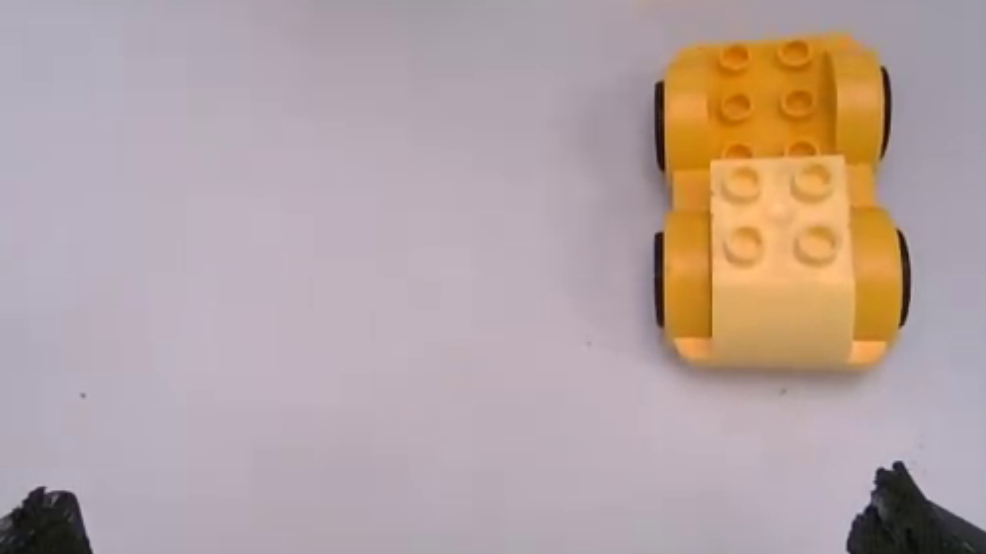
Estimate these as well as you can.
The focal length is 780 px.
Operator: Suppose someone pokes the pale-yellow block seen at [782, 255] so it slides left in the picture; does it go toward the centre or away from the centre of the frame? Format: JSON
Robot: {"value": "toward the centre"}
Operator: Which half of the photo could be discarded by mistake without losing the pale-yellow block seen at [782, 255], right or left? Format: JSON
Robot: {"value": "left"}
